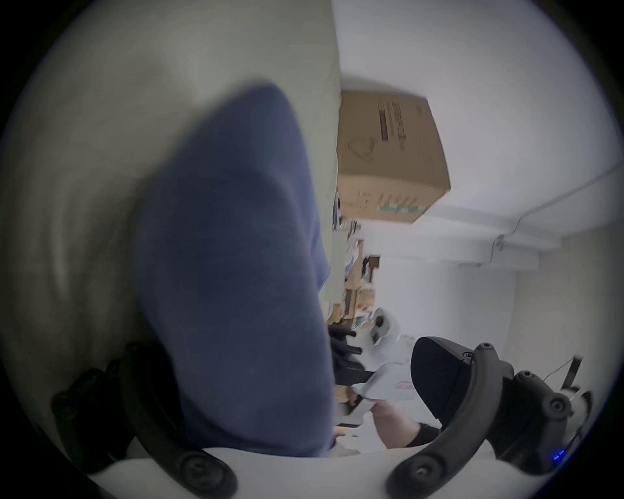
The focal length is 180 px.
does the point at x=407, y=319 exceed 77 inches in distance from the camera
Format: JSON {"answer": true}
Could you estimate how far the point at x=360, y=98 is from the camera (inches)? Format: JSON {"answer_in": 28.6}
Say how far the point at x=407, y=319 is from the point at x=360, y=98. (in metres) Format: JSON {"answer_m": 3.468}
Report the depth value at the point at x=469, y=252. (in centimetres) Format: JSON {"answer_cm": 289.2}
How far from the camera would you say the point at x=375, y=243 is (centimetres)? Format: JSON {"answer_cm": 325.7}
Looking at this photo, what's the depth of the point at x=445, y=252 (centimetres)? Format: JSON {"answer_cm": 297.9}
